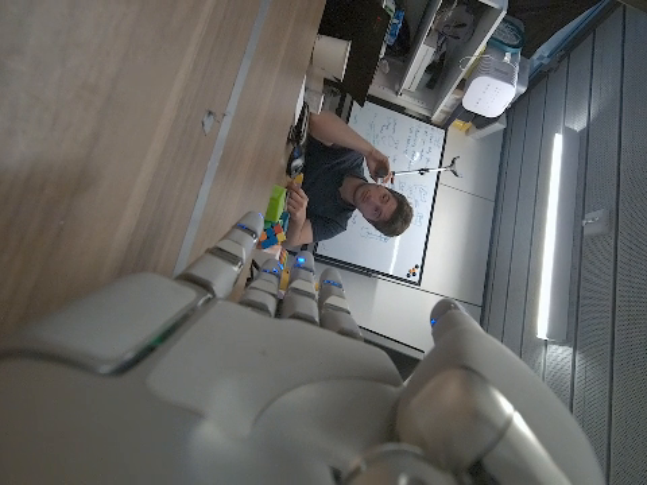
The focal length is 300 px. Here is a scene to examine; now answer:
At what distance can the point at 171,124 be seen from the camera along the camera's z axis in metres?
0.187

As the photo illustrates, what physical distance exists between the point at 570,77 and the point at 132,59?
110.46 inches

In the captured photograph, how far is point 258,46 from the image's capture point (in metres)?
0.295

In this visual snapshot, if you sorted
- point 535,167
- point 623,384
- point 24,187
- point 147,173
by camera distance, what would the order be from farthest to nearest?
point 535,167
point 623,384
point 147,173
point 24,187

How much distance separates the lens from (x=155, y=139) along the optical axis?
0.576ft

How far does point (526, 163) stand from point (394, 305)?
1496 millimetres

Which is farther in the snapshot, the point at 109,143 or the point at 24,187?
the point at 109,143

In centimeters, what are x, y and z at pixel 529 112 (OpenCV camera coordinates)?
(175.4, -102.2, 235.6)

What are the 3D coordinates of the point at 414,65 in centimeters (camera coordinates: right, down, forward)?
(68.3, -120.6, 216.0)

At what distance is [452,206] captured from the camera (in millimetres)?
2480

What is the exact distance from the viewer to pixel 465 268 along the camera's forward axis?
2.395 m

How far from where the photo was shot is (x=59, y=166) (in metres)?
0.124

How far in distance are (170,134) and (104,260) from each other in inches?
2.93

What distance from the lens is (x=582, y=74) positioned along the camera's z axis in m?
1.861

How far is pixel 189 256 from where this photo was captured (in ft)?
0.839

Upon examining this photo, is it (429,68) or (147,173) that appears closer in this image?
(147,173)

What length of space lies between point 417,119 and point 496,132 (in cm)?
92.9

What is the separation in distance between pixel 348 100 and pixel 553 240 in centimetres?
169.1

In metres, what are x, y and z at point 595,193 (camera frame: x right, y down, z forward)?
(1.565, -0.263, 1.536)

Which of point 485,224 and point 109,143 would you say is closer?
point 109,143

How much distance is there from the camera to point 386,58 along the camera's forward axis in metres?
2.311

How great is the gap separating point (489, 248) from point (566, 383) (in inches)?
47.47

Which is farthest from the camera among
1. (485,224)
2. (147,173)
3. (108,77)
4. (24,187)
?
(485,224)
